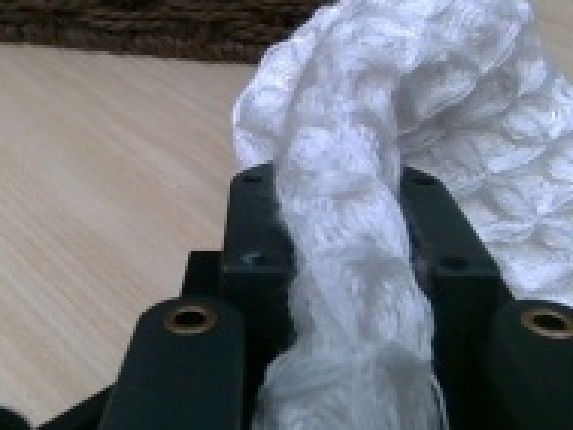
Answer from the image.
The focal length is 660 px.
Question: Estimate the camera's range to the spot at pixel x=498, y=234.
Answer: It's 4.7 inches away.

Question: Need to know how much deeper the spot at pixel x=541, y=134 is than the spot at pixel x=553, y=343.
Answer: 1.9 inches behind.

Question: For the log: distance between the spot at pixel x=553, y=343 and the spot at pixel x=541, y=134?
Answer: Estimated: 2.3 inches.

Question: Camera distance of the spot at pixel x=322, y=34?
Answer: It's about 4.3 inches away.

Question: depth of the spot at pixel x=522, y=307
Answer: Maybe 2.9 inches.

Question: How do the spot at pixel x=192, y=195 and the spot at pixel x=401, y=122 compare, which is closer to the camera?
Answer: The closer one is the spot at pixel x=401, y=122.

